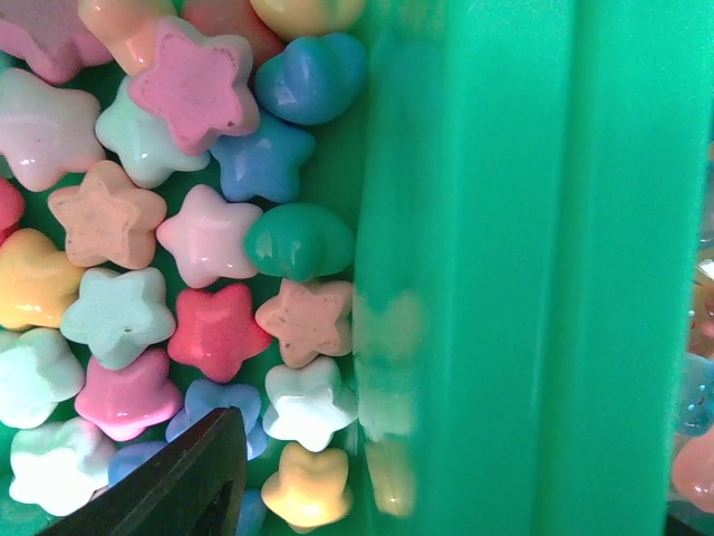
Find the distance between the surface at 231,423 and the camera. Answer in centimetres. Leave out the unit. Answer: 8.6
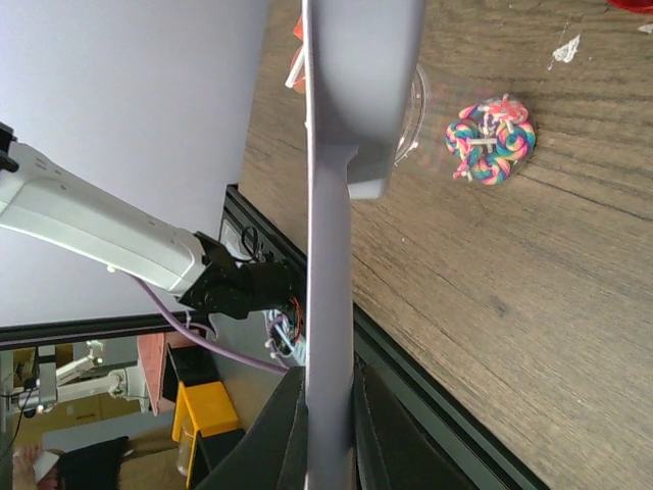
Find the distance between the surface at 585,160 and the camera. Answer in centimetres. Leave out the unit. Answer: 23.7
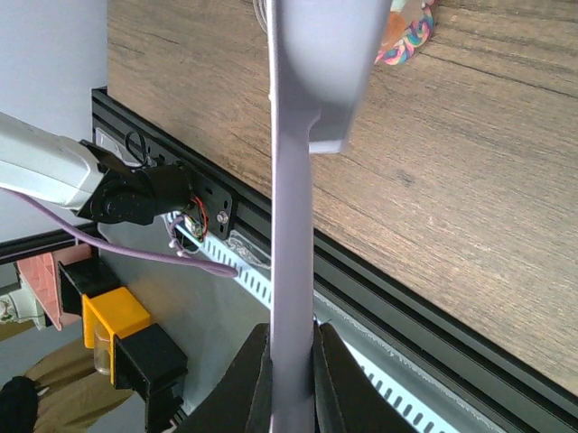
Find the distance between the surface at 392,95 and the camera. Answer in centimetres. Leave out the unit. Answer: 28.0
